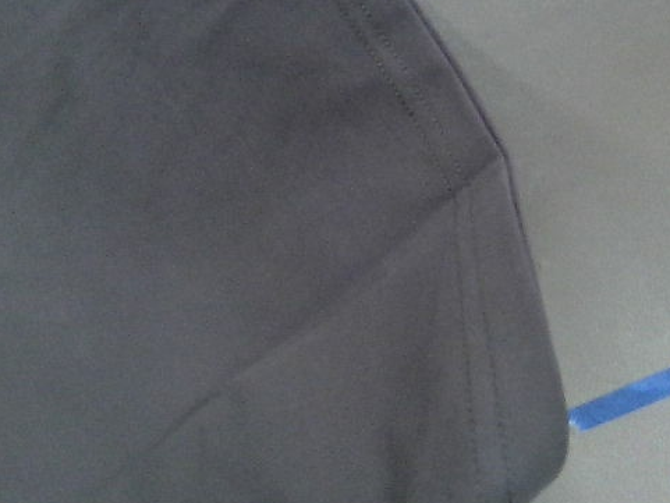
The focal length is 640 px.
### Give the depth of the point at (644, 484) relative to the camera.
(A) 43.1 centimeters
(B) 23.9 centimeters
B

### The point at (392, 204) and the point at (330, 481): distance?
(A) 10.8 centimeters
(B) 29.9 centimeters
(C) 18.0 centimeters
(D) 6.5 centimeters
A

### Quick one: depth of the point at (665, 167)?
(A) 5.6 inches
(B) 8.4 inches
B

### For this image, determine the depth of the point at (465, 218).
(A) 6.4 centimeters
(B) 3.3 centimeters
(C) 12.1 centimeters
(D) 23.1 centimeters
D

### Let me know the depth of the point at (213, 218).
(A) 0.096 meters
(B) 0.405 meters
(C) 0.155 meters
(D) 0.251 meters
D

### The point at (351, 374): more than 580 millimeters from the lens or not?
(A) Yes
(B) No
B

